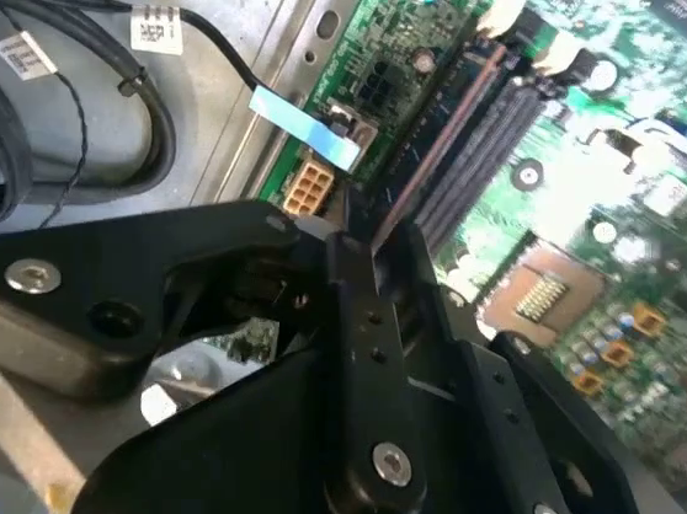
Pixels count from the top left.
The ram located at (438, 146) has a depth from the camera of 14 cm.
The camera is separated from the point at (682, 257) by 19 cm.
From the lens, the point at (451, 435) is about 8 cm away.
